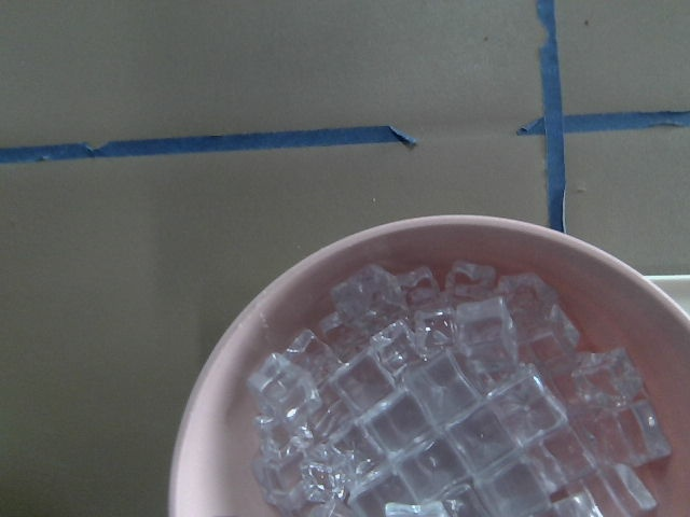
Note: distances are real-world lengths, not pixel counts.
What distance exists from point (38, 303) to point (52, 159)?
0.288 ft

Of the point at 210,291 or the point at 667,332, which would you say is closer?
the point at 667,332

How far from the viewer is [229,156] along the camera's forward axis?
0.295 metres

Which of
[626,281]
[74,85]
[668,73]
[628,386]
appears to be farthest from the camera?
[74,85]

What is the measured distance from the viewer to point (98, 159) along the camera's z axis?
0.992ft

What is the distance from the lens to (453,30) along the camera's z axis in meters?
0.287

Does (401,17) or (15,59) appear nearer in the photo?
(401,17)

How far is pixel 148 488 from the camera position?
0.930 feet

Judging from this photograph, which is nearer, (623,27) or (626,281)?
(626,281)

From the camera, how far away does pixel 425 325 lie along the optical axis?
8.50 inches

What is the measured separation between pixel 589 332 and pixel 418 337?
7.2 centimetres

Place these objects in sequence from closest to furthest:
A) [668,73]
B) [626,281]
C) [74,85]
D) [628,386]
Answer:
[626,281] < [628,386] < [668,73] < [74,85]

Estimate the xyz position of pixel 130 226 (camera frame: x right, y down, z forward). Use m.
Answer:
(-0.128, -0.018, 0.297)

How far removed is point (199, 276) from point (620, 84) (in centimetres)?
26.1

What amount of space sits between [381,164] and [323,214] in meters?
0.044

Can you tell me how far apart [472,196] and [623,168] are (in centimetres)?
8.3

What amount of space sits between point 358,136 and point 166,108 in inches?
4.64

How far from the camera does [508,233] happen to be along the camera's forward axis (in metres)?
0.176

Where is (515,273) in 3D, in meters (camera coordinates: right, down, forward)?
(0.071, 0.007, 0.210)

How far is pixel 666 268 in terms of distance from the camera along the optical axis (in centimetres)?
26.6

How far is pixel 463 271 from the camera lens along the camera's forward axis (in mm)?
215

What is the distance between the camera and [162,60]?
0.995 ft

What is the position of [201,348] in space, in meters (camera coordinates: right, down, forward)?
(-0.084, 0.053, 0.288)
